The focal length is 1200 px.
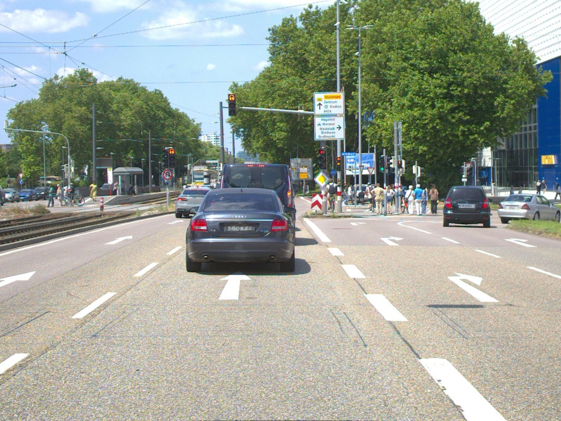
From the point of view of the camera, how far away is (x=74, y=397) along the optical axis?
854 centimetres

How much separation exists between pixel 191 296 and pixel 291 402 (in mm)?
7860

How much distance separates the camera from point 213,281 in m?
18.5

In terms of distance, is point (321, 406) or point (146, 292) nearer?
point (321, 406)

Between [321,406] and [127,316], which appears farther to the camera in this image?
[127,316]

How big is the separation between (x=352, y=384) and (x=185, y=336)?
3.29m

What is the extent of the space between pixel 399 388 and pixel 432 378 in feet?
1.80

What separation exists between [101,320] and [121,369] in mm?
3522

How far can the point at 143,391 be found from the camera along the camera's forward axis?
28.7 ft

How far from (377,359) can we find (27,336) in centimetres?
371

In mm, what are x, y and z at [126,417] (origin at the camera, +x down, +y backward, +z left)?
(1335, -7797, 998)

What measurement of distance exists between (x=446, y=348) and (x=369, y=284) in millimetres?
6993

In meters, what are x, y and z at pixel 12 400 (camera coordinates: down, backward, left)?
(1.30, -8.33, 1.86)

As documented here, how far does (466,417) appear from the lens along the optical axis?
7.91 meters

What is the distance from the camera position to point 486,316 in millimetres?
13922

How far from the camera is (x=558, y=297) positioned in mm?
16400

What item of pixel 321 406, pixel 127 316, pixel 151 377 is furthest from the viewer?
pixel 127 316

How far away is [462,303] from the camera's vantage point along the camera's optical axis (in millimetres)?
15394

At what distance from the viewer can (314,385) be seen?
9095 mm

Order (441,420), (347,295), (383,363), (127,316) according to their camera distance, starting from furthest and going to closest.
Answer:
(347,295), (127,316), (383,363), (441,420)

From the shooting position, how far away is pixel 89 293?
1644 cm

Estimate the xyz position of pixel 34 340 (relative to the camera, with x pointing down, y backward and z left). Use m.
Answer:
(1.24, -11.53, 2.36)

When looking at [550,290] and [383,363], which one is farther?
[550,290]
